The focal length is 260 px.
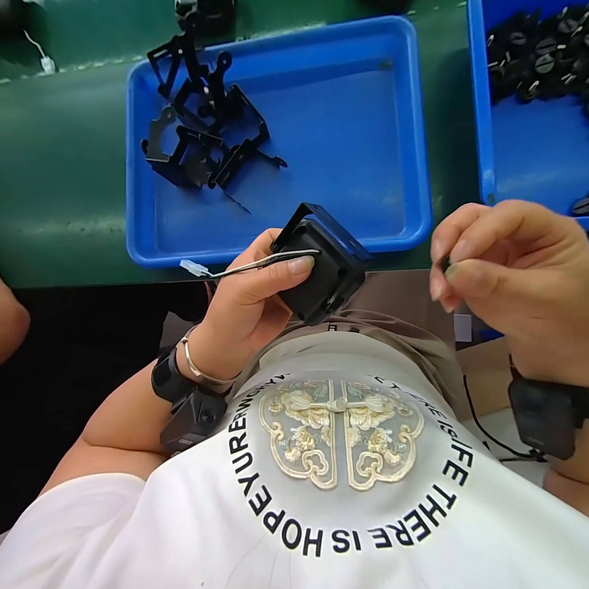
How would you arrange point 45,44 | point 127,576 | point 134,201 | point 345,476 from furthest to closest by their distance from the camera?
point 45,44 → point 134,201 → point 345,476 → point 127,576

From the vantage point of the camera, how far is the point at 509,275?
5.79 inches

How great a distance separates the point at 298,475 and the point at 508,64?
0.431m

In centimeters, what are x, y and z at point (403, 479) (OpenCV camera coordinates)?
(7.6, 12.8, 18.0)

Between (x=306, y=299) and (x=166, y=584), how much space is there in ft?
0.567

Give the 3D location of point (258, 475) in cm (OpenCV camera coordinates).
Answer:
(-2.5, 12.4, 17.9)

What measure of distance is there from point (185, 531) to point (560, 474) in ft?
1.100

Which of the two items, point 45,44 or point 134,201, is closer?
point 134,201

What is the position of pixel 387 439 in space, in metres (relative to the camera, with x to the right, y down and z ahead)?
(0.070, 0.109, 0.196)

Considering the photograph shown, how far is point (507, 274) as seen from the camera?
0.147m

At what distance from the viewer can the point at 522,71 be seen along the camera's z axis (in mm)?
260

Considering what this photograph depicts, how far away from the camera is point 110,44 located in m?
0.374

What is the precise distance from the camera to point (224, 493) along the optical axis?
16.8cm

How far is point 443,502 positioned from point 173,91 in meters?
0.444

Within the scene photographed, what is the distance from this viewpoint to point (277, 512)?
16.7cm

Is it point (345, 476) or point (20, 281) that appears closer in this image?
point (345, 476)

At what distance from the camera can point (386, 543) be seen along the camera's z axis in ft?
0.496

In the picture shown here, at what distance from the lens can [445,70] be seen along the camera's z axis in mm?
307

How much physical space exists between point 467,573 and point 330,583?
0.076 meters

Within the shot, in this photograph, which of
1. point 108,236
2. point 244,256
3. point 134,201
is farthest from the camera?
point 108,236

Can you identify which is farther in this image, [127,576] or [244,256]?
[244,256]

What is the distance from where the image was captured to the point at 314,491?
0.591 ft

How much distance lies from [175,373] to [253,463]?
100mm
